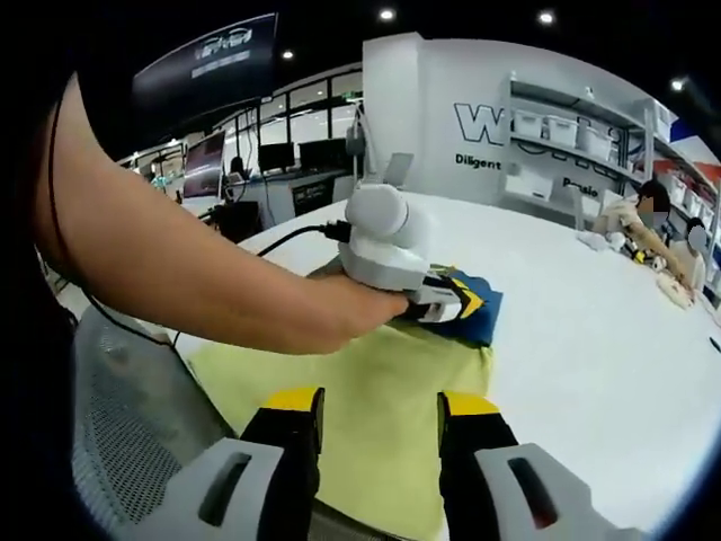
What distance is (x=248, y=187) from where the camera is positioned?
2.285m

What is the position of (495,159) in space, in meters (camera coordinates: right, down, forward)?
(1.348, -1.352, 2.126)

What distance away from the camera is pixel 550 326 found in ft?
1.010

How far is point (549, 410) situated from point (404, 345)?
20.7cm

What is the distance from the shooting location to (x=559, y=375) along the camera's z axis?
225 millimetres

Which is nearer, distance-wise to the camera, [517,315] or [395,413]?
[395,413]

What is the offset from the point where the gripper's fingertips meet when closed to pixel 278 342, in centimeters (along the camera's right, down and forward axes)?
(-7.3, -1.6, 1.7)

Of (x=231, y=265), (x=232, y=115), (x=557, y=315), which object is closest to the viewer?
(x=231, y=265)

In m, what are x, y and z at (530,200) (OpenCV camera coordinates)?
(1.352, -0.705, 1.638)

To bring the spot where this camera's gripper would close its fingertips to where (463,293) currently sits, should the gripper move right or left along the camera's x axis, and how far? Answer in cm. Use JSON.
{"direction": "right", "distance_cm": 8.8}

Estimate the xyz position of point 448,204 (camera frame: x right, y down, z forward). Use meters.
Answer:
(0.334, -0.340, 0.973)

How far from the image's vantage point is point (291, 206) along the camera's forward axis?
2.164m

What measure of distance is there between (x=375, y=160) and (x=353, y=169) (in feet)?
1.002

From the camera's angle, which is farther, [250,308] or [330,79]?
[330,79]

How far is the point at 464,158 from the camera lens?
2.293 meters

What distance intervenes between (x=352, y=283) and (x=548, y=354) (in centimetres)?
29.6

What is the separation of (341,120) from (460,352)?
13.144 feet

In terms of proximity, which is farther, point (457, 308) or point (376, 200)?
point (457, 308)

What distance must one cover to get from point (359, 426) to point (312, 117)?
449.8 centimetres

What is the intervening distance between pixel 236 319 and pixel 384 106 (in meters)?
2.869

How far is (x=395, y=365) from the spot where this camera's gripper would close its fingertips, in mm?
151

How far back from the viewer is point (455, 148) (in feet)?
7.497

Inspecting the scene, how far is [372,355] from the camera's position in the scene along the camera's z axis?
28.5 cm

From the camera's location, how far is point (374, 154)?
245.8cm

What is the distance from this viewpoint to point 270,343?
144mm

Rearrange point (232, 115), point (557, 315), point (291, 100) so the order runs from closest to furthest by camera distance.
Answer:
1. point (557, 315)
2. point (291, 100)
3. point (232, 115)

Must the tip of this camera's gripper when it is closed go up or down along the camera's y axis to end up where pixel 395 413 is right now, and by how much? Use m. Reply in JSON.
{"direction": "down", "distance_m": 0.078}
